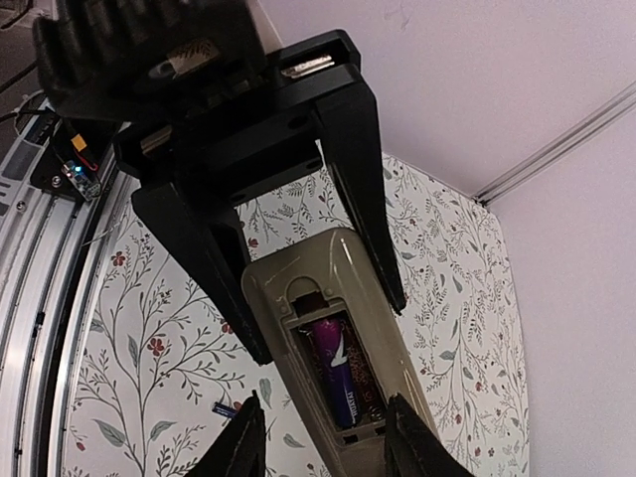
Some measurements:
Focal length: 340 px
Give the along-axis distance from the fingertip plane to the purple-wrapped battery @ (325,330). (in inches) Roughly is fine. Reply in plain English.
Moving straight along its axis, the tool tip reaches the level of the purple-wrapped battery @ (325,330) after 1 inch.
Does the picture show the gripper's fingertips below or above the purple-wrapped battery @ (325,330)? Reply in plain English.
The gripper's fingertips appear below the purple-wrapped battery @ (325,330) in the picture.
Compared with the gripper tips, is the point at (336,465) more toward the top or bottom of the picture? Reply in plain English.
The point at (336,465) is closer to the bottom edge than the gripper tips.
